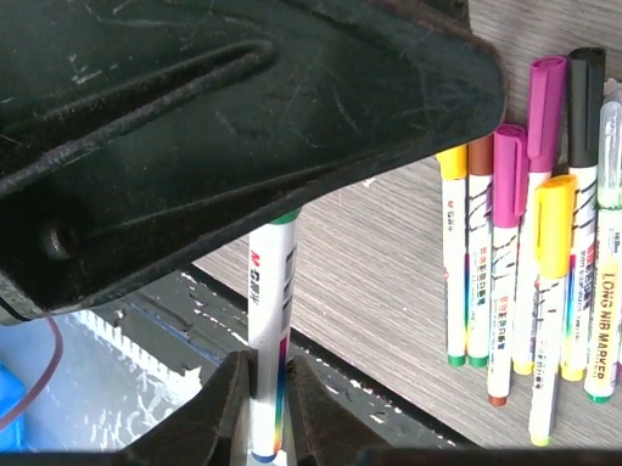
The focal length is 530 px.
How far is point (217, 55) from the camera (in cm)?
7.0
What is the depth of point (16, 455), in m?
0.035
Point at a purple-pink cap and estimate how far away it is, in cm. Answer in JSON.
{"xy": [549, 66], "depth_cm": 19.0}
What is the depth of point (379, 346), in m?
0.309
